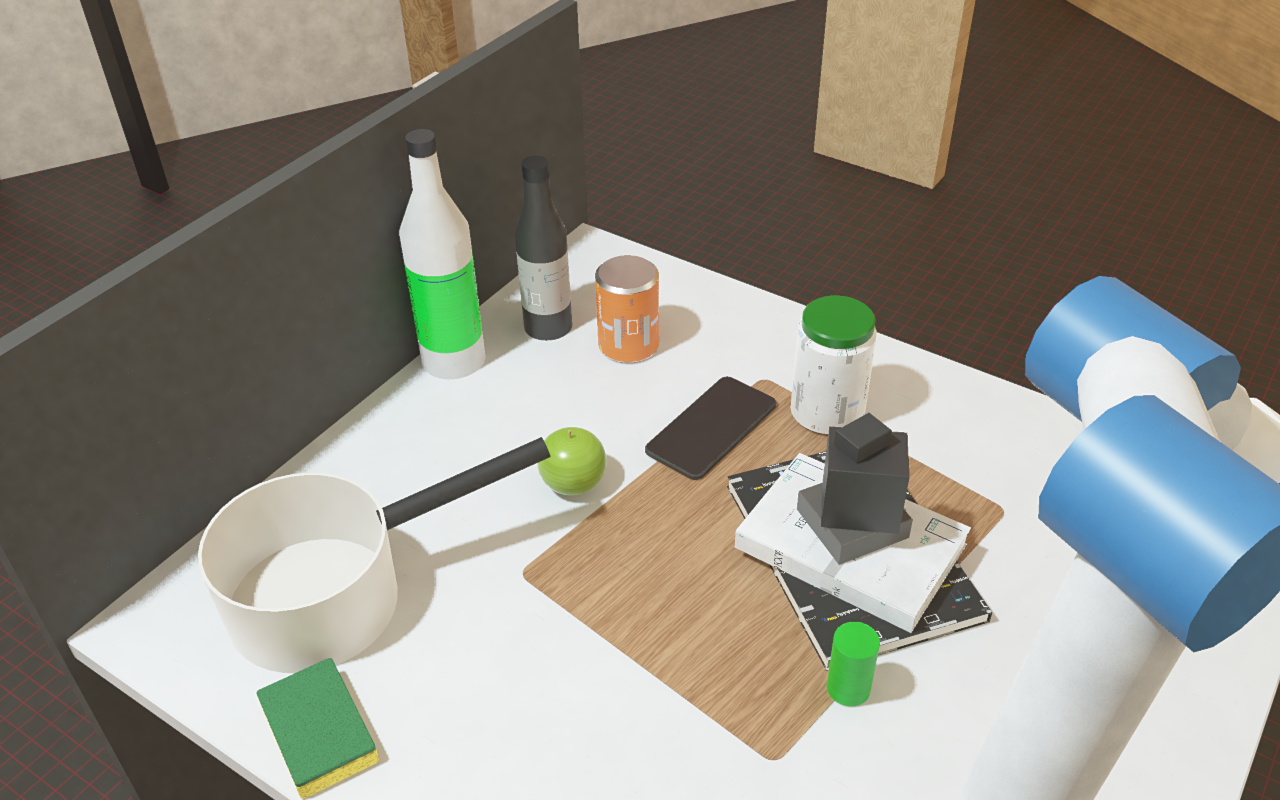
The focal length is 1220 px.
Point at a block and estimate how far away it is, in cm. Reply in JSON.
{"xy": [862, 437], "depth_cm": 111.2}
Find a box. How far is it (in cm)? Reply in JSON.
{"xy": [865, 487], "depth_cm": 111.8}
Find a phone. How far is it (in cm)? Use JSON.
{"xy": [710, 427], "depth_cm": 135.5}
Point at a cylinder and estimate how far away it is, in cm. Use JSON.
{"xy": [852, 663], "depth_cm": 105.1}
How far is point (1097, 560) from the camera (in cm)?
55.7
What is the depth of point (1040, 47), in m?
4.110
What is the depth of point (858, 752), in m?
1.061
